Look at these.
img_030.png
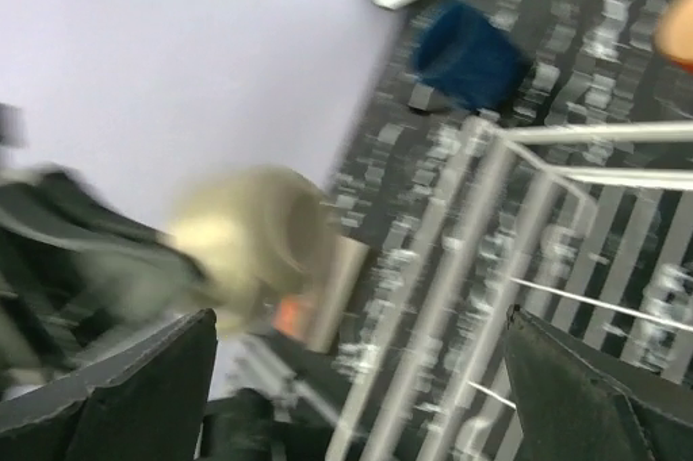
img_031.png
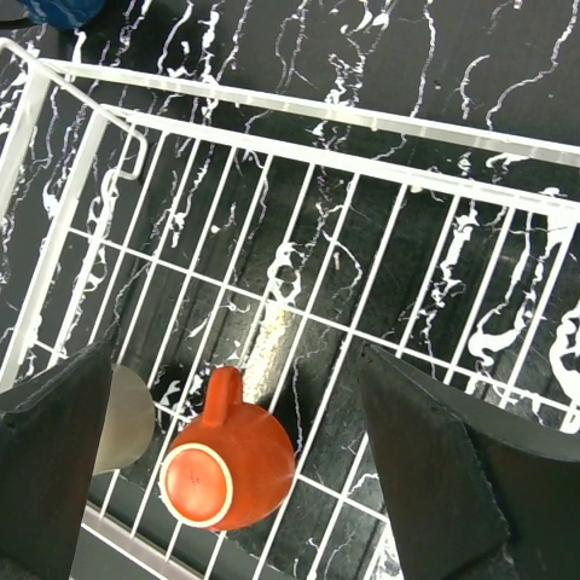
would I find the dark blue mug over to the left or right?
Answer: left
